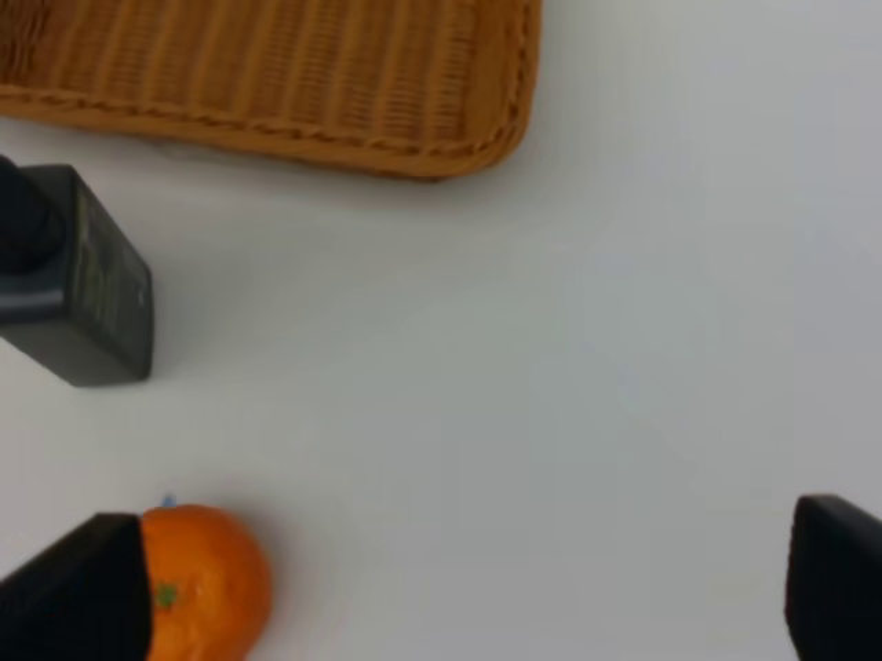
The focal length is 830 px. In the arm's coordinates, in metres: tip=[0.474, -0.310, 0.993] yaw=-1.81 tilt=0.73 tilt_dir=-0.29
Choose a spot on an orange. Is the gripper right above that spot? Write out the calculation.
Orange: at (208, 585)
Where the gripper would land: (425, 604)
Gap right in the picture ≈ -0.084 m
Gap up in the picture ≈ 0.006 m
Picture right, in the arm's axes = (cos(yaw), sin(yaw)) = (cos(-1.81), sin(-1.81)) = (-0.237, -0.972)
Picture up, in the arm's axes = (-sin(yaw), cos(yaw)) = (0.972, -0.237)
Move = gap right × picture right + gap up × picture up = -0.084 × (-0.237, -0.972) + 0.006 × (0.972, -0.237) = (0.026, 0.080) m
Goal = tip + move = (0.474, -0.310) + (0.026, 0.080) = (0.500, -0.230) m
Distance to move = √(0.026² + 0.080²) = 0.084 m
Lined up (within 0.02 m)? 0.084 ≥ 0.02, so no
